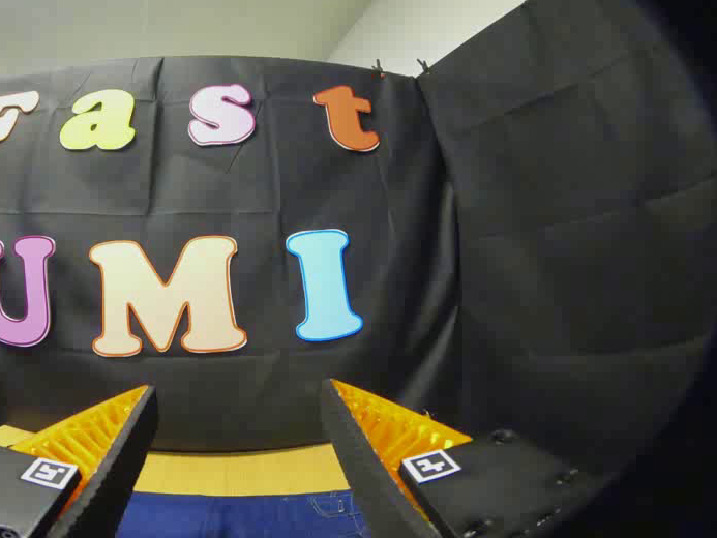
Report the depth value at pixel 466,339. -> 0.950 meters
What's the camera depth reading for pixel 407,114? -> 0.985 meters
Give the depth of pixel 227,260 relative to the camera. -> 0.648 meters
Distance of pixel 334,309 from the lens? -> 0.738 meters
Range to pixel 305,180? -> 0.766 meters
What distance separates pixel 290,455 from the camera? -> 0.668 meters
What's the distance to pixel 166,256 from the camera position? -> 0.593 meters
